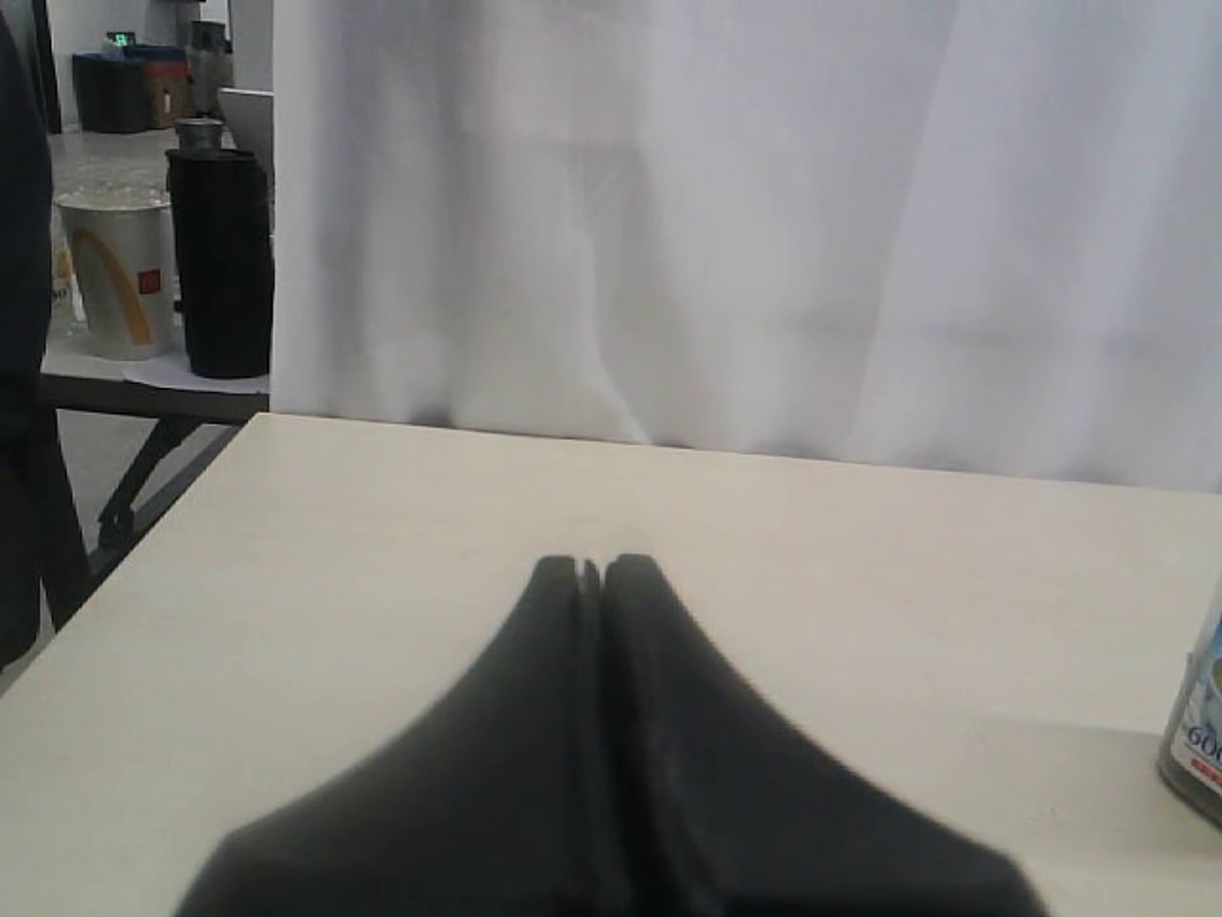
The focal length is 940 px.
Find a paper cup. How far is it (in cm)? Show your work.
Pixel: (121, 243)
Edges: (111, 190), (126, 360)
Apparent span = √((126 - 111)² + (360 - 190)²) = 171 px
Physical span ≈ 14.2 cm
Depth = focal length · physical span / apparent span = 940 · 14.2 / 171 = 78.1 cm
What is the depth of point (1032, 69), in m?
0.608
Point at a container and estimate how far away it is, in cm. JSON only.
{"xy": [1190, 755], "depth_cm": 40.0}
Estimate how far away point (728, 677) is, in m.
0.089
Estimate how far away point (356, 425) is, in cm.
70.2
